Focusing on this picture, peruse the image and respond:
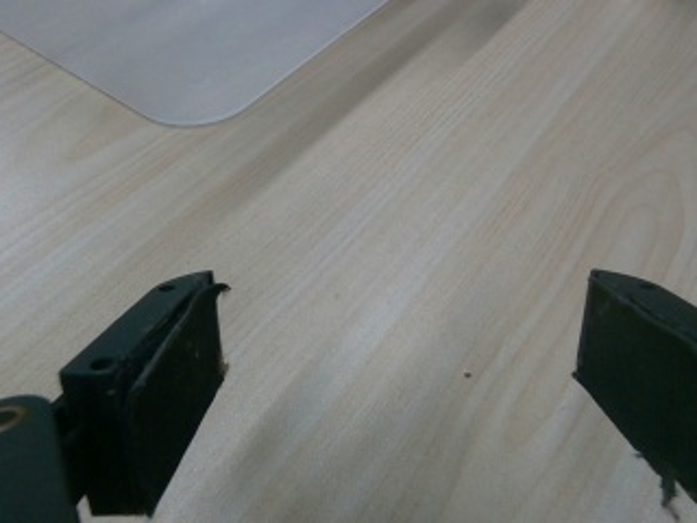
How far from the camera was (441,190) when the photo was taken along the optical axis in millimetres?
170

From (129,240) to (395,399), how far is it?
100 mm

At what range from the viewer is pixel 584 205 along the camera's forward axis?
16.6cm

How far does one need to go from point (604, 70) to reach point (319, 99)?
0.425 feet

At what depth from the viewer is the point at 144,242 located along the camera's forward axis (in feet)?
0.518

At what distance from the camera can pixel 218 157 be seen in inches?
7.04

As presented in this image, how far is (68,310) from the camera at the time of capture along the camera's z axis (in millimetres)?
144

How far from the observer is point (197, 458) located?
0.121 m

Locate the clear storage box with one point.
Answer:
[173,51]

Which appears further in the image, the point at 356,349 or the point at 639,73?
the point at 639,73

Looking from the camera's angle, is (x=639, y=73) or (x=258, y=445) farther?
(x=639, y=73)

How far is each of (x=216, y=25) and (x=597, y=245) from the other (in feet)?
0.640

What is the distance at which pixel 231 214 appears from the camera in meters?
0.164

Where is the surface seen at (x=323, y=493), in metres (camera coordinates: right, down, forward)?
(-0.006, 0.057, 0.116)

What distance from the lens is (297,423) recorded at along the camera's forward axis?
126mm

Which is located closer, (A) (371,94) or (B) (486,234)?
(B) (486,234)

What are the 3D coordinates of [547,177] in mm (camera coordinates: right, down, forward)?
(74, -31, 173)

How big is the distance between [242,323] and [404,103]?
114 mm
